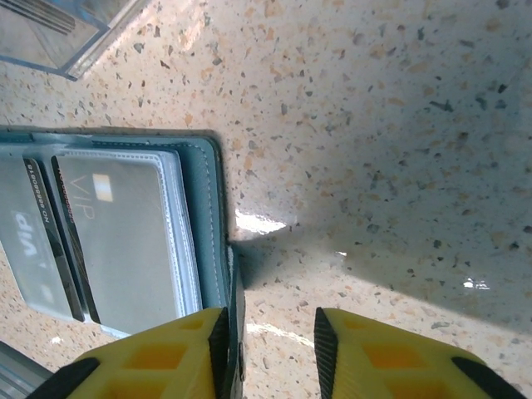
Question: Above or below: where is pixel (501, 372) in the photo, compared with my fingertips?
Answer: In the photo, pixel (501, 372) is below the fingertips.

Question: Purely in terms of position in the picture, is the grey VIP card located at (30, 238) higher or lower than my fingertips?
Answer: In the picture, the grey VIP card located at (30, 238) appears higher than the fingertips.

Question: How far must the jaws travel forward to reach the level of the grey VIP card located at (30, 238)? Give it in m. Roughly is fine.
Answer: Estimated 0.07m.

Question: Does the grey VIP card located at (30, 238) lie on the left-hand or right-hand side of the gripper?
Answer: Going by the photo, left.

